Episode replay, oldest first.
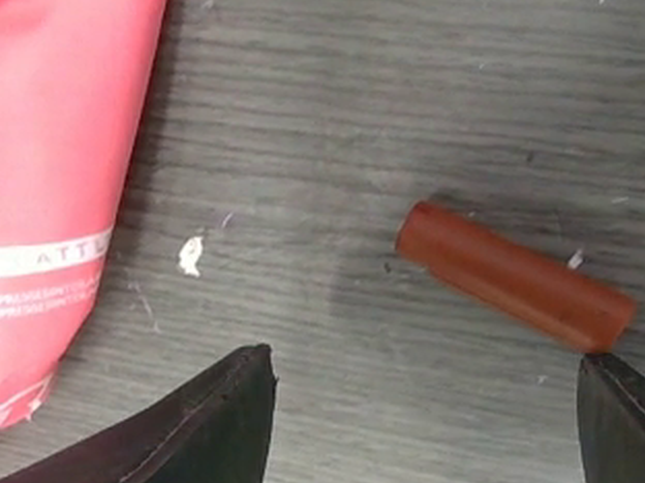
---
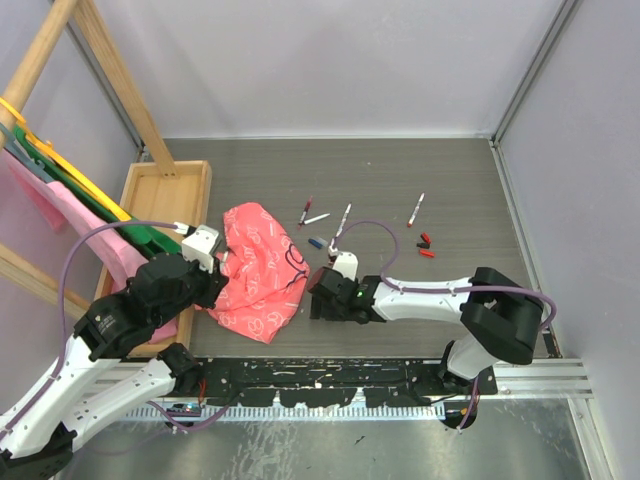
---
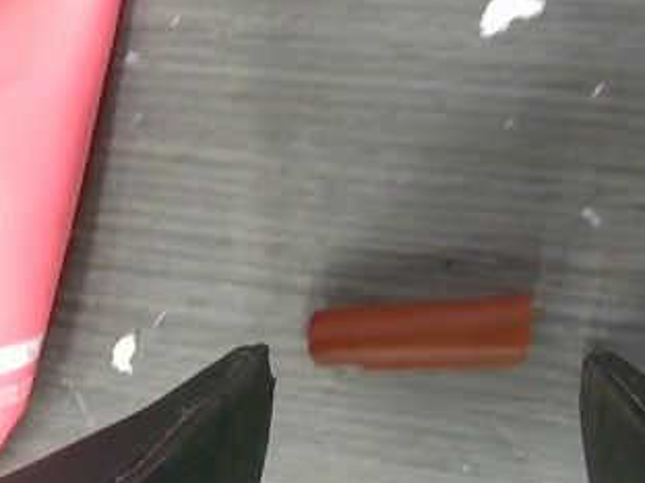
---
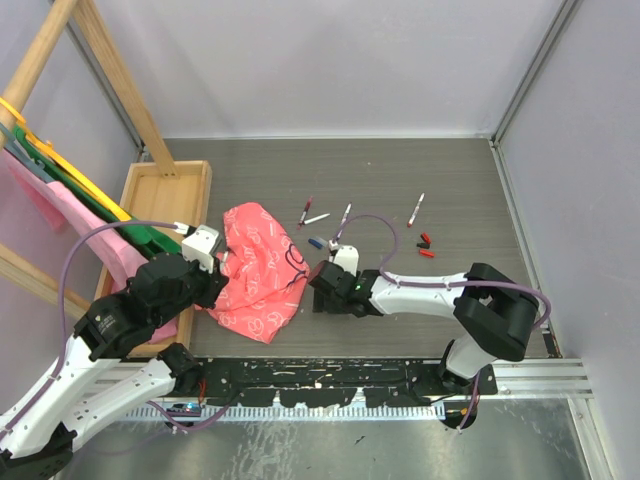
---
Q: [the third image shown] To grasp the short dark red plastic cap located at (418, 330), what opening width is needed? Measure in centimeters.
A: 1.3 centimeters
